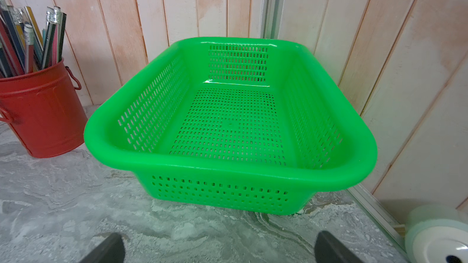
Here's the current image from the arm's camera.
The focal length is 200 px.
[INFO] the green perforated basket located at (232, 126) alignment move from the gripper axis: right 1.9 cm, down 6.1 cm
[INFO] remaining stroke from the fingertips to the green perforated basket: 25.2 cm
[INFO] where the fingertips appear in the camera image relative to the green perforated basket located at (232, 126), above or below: below
